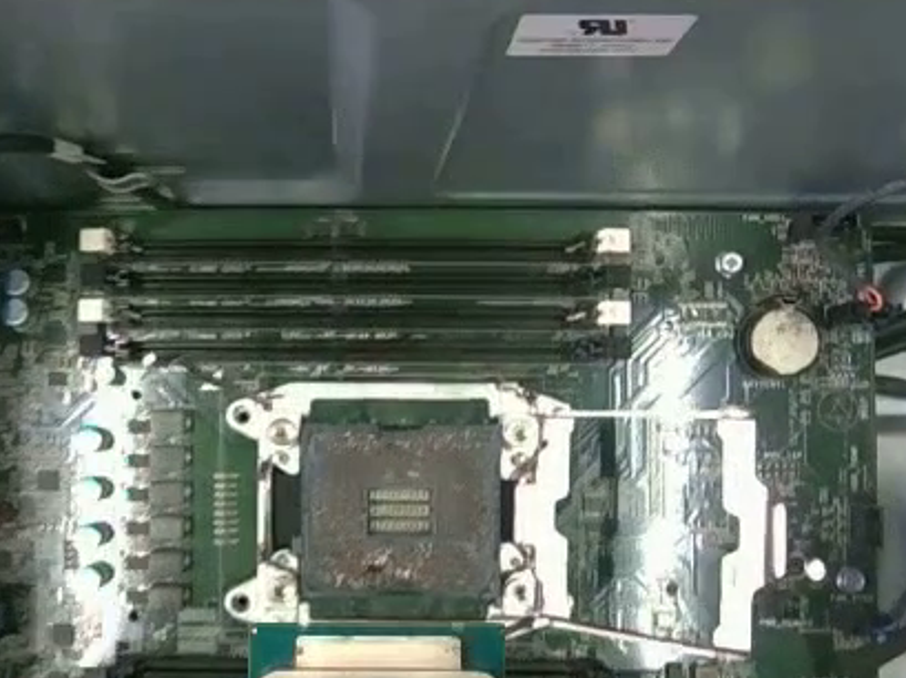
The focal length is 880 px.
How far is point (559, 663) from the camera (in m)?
0.259
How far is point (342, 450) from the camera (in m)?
0.262
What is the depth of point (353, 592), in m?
0.261
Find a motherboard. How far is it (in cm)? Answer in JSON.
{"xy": [705, 284], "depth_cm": 26.5}
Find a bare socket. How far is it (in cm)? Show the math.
Position in the image: (388, 508)
Edges: (258, 501), (561, 501)
Span in the image = 561 − 258 = 303 px
True span ≈ 8.9 cm
Distance = focal length × true span ÷ span in the image = 880 × 8.9 ÷ 303 = 25.8 cm
